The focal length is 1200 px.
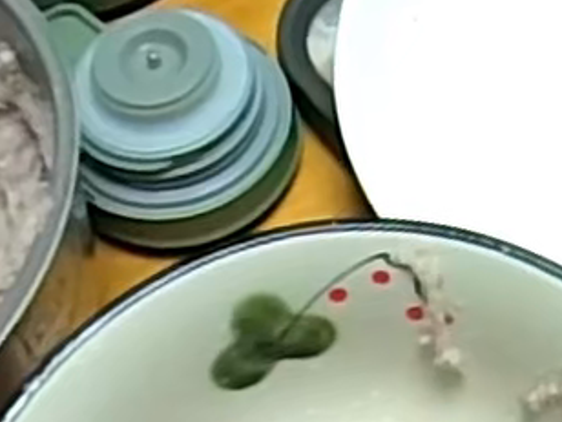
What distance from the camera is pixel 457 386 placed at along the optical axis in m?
0.330

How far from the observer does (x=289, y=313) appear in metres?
0.319

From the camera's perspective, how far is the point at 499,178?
36.0 cm

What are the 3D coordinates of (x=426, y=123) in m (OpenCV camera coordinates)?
(0.044, -0.027, 0.364)

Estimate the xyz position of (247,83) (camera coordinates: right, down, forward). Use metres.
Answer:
(-0.011, -0.041, 0.384)

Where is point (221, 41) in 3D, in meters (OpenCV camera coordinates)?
(-0.019, -0.054, 0.383)

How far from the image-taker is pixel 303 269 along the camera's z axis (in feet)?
1.029

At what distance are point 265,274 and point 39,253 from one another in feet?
0.185

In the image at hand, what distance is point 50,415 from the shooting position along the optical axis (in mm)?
300

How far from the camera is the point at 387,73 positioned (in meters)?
0.371

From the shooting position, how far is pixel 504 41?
1.277ft

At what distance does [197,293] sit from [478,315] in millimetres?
72

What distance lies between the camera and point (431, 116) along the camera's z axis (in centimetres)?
36.6

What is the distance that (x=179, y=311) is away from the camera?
1.019 feet
